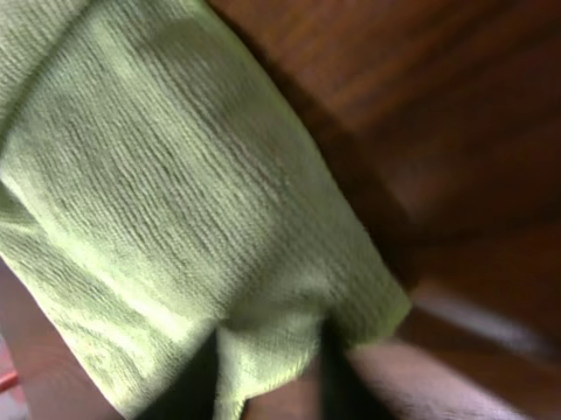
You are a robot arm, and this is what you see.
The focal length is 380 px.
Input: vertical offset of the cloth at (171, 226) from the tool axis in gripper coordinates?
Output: up by 2.4 cm
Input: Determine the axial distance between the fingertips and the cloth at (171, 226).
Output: roughly 2.0 cm
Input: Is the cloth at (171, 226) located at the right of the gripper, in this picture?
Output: no
